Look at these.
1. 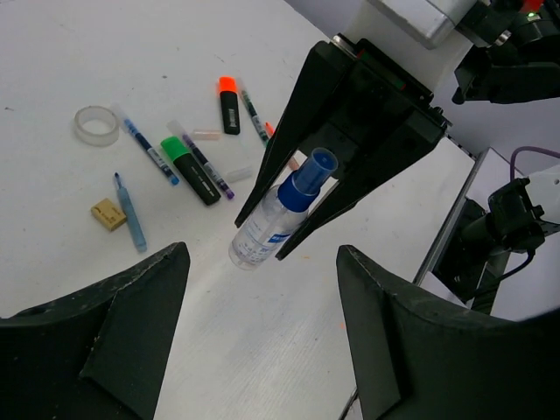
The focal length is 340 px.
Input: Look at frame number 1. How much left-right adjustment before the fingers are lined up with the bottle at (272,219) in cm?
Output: 0.4 cm to the right
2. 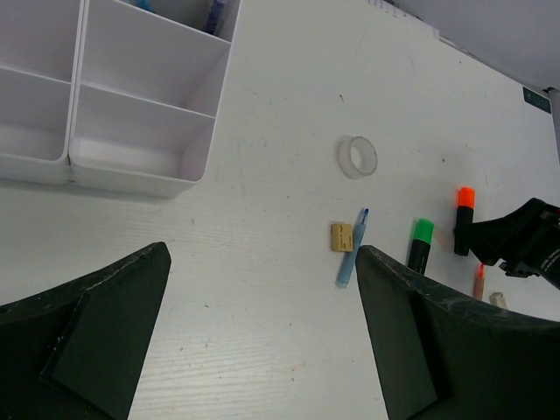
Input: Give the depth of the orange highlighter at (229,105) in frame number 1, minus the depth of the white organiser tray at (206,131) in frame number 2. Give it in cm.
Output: 24.6 cm
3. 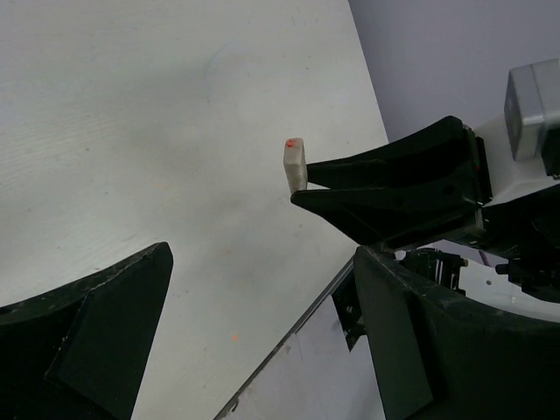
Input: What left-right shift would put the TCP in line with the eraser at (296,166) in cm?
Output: 2.0 cm to the right
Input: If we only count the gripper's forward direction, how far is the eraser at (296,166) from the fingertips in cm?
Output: About 9.3 cm
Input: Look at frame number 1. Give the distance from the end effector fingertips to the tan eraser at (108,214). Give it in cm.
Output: About 29.2 cm
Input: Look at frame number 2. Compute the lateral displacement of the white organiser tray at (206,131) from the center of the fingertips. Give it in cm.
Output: 4.9 cm to the left
